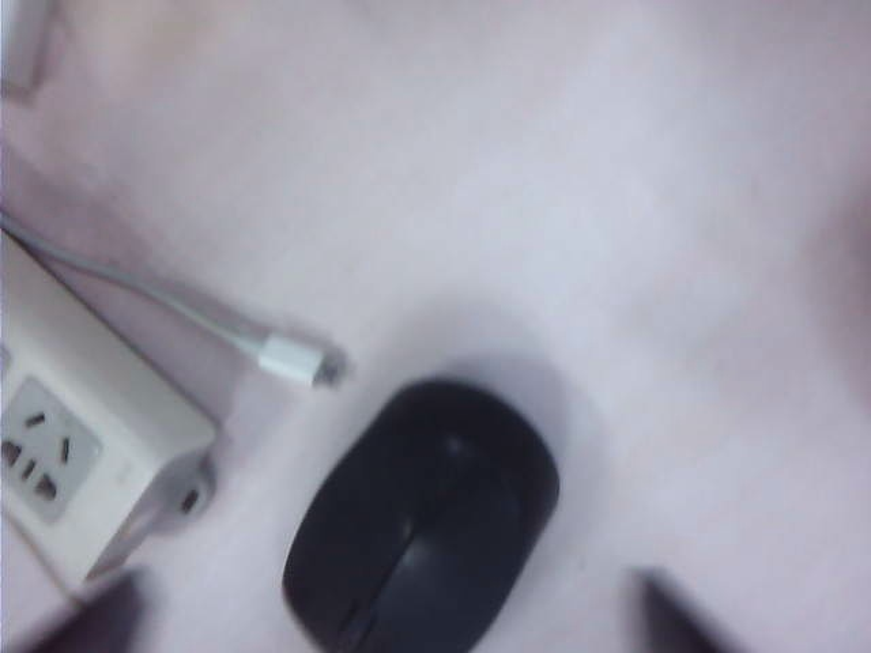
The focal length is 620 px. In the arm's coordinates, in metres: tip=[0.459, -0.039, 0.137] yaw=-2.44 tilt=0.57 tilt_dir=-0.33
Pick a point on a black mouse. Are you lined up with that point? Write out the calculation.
Black mouse: at (423, 524)
Spot straight below the gripper: (497, 468)
Offset right in the image ≈ -0.018 m
Offset up in the image ≈ -0.015 m
Image right, in the arm's axes = (cos(yaw), sin(yaw)) = (cos(-2.44), sin(-2.44)) = (-0.764, -0.645)
Image up, in the arm's axes = (-sin(yaw), cos(yaw)) = (0.645, -0.764)
Move = offset right × image right + offset up × image up = -0.018 × (-0.764, -0.645) + (-0.015) × (0.645, -0.764) = (0.004, 0.023) m
Goal = tip + move = (0.459, -0.039) + (0.004, 0.023) = (0.463, -0.016) m
Distance to move = √(0.004² + 0.023²) = 0.023 m
Lined up (within 0.02 m)? 0.023 ≥ 0.02, so no
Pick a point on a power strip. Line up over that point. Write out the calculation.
Power strip: at (67, 464)
Spot straight below the gripper: (497, 468)
Offset right in the image ≈ -0.132 m
Offset up in the image ≈ -0.009 m
Image right, in the arm's axes = (cos(yaw), sin(yaw)) = (cos(-2.44), sin(-2.44)) = (-0.764, -0.645)
Image up, in the arm's axes = (-sin(yaw), cos(yaw)) = (0.645, -0.764)
Move = offset right × image right + offset up × image up = -0.132 × (-0.764, -0.645) + (-0.009) × (0.645, -0.764) = (0.095, 0.092) m
Goal = tip + move = (0.459, -0.039) + (0.095, 0.092) = (0.554, 0.053) m
Distance to move = √(0.095² + 0.092²) = 0.132 m
Lined up already (within 0.02 m)? 0.132 ≥ 0.02, so no
